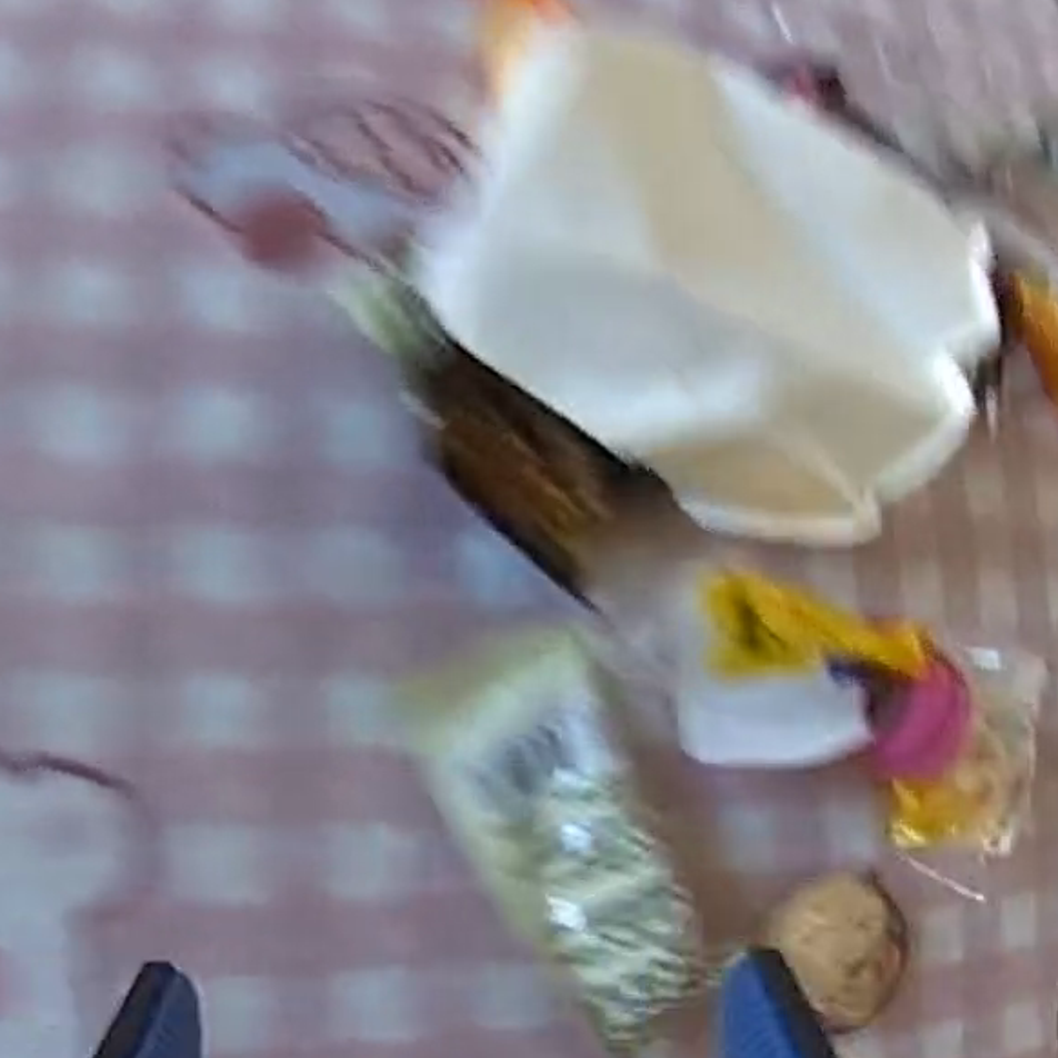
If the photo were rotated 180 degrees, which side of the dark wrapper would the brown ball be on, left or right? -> Left.
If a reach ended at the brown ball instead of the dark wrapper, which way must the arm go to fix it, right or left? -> Left.
